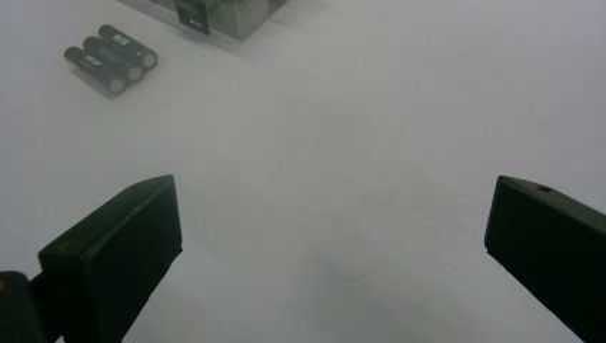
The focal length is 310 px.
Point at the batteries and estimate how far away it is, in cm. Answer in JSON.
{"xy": [110, 59], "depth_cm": 20.7}
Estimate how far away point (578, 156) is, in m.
0.184
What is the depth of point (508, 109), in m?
0.201
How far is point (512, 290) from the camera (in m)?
0.148
